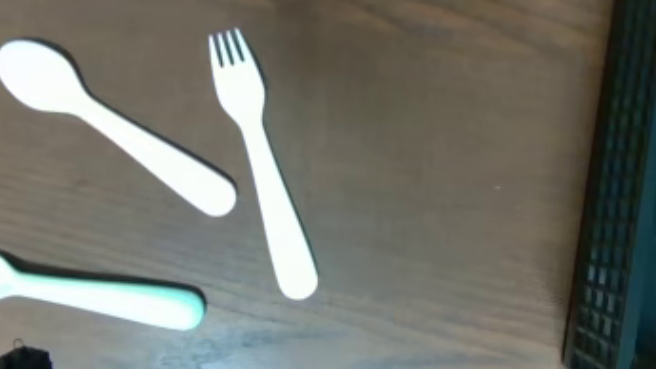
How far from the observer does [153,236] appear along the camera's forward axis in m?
0.356

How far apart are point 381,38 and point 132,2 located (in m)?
0.147

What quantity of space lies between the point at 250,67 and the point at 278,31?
28mm

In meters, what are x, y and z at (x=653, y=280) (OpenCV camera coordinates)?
(0.195, 0.058, 0.368)

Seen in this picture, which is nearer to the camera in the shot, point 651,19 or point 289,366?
point 651,19

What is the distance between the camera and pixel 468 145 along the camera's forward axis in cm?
36.7

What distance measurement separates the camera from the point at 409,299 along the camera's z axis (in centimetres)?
36.3

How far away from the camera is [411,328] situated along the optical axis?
1.190 feet

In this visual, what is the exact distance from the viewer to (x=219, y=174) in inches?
14.09

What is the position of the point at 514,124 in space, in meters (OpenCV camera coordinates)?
(0.112, -0.036, 0.369)

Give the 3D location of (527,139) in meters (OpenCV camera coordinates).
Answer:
(0.120, -0.027, 0.369)

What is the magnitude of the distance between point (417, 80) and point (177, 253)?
17.2 cm

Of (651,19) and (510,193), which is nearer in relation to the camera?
(651,19)

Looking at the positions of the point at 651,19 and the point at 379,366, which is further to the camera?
the point at 379,366

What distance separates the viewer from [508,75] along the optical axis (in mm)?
369

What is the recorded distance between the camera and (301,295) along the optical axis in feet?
1.178

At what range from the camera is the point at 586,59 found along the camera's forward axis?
0.373 metres

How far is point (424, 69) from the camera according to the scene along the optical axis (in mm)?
366

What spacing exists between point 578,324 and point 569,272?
3.3cm

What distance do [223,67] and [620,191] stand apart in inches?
9.03

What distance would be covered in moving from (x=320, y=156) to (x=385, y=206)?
48mm
